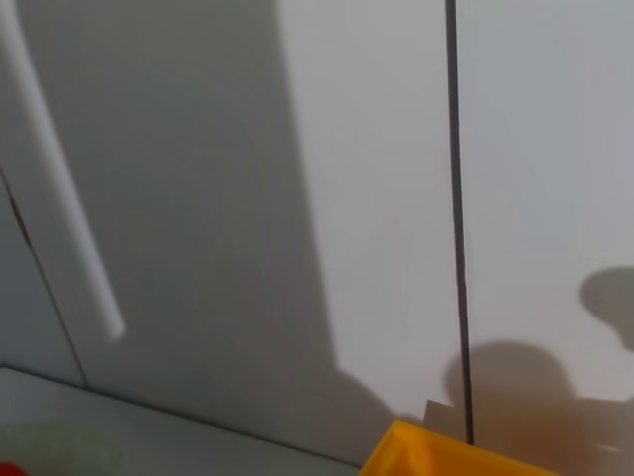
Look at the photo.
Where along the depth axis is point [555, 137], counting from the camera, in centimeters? Roughly 30.5 cm.
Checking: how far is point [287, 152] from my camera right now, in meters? Around 0.380 m.
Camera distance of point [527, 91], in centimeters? 30.0 cm.
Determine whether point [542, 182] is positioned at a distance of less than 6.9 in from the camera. no
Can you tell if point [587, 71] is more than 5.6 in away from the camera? yes
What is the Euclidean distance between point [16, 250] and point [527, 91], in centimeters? Roughly 48.2 cm in a straight line.
